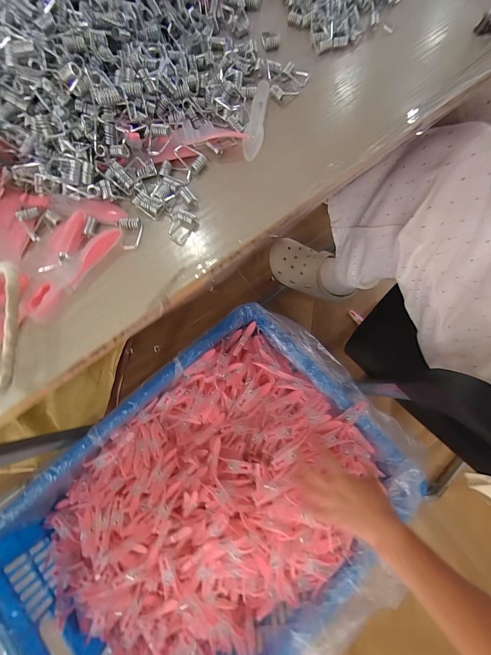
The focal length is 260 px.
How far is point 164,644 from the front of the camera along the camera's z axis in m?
0.489

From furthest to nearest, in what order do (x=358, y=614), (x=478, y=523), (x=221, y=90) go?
(x=478, y=523) > (x=358, y=614) > (x=221, y=90)

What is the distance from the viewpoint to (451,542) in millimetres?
898

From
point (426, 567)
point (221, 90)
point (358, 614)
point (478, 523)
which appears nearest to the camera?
point (221, 90)

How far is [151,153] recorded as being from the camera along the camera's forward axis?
0.194 m

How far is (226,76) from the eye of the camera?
0.219m

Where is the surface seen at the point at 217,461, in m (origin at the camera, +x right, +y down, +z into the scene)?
(-0.055, 0.264, 0.520)

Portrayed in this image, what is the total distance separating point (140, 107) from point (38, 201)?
101 mm

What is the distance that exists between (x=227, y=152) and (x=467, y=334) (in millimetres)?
357

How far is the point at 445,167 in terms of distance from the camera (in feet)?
0.914

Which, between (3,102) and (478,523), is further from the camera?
(478,523)

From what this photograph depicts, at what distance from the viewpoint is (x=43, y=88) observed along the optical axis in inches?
6.96

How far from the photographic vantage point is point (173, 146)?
0.647 feet

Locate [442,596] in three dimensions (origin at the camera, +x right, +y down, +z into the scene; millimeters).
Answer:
(194, 264, 260)

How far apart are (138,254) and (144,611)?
648 millimetres

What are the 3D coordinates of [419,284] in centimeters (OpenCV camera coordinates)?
(25.1, -6.1, 37.9)

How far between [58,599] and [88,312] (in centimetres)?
65.2

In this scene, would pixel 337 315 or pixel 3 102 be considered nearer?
pixel 3 102

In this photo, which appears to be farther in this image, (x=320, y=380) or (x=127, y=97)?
(x=320, y=380)

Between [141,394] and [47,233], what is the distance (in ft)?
1.190

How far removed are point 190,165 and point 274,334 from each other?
1.168ft

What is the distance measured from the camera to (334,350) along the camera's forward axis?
0.926 meters

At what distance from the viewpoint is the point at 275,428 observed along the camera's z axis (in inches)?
20.24
